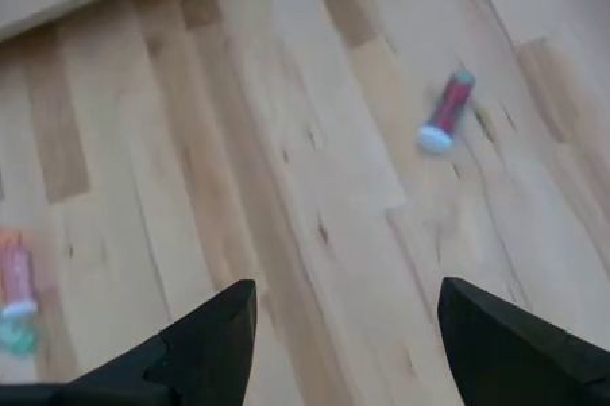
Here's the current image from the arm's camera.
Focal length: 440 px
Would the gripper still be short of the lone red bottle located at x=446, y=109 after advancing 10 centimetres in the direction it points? yes
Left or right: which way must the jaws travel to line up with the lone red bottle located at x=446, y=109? right
